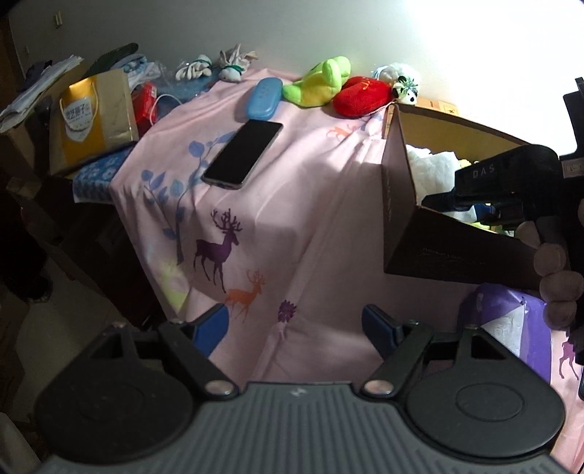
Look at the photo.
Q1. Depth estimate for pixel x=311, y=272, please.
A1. ~30.0cm.

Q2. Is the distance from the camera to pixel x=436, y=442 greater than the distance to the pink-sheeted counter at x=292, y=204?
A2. No.

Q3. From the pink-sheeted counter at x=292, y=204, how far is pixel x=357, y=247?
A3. ~11.4cm.

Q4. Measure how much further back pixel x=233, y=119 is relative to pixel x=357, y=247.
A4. ~19.0cm.

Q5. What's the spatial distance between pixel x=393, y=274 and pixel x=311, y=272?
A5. ~9.3cm.

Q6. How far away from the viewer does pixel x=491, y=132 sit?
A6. ~31.3cm.

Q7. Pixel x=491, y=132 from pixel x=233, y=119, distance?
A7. ~47.7cm.

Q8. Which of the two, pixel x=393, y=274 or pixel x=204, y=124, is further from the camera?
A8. Pixel x=204, y=124.

